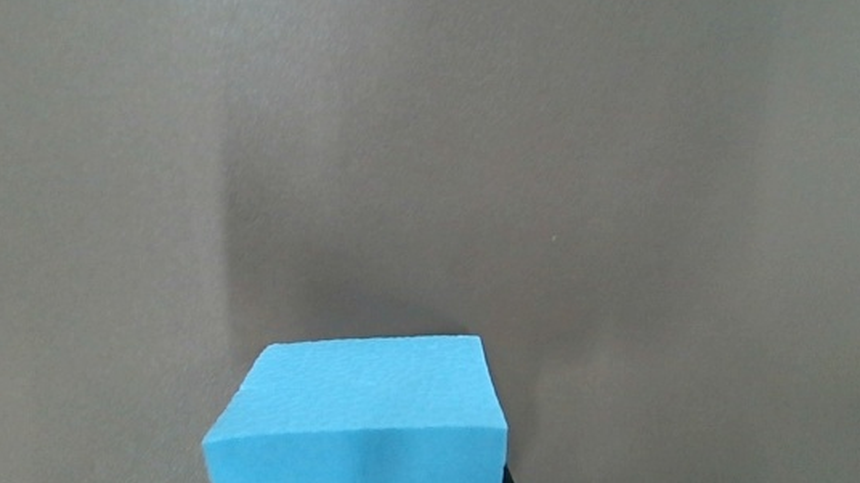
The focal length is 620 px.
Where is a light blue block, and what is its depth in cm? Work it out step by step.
Position in the image: (355, 451)
Opposite edges: (212, 482), (499, 482)
Apparent span = 499 - 212 = 287 px
Physical span ≈ 5.7 cm
Depth = focal length * physical span / apparent span = 620 * 5.7 / 287 = 12.3 cm
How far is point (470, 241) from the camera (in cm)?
17.5
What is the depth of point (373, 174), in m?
0.171
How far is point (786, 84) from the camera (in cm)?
16.9
